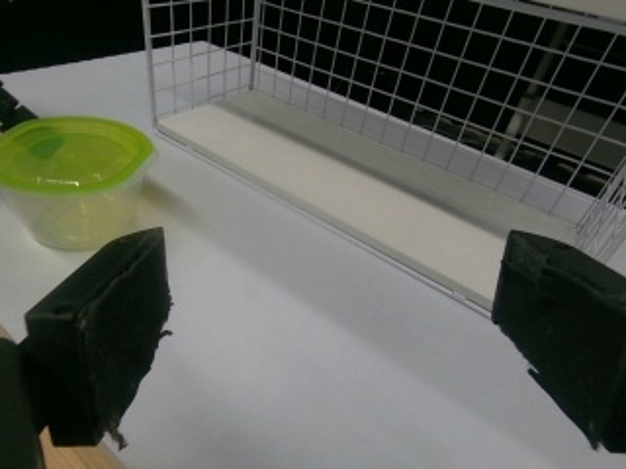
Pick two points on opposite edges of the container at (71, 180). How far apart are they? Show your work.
True size ≈ 9.7 cm
Edge pixels: (20, 218), (129, 125)
Apparent size = √((129 − 20)² + (218 − 125)²) = 143 px
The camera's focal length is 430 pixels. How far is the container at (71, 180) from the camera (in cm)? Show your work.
Distance = focal length × true size ÷ apparent size = 430 × 9.7 ÷ 143 = 29.2 cm
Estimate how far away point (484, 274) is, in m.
0.315
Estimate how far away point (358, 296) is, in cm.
30.2
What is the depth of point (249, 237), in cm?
33.6
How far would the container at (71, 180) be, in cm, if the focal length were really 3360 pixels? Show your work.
Distance = focal length × true size ÷ apparent size = 3360 × 9.7 ÷ 143 = 227.9 cm
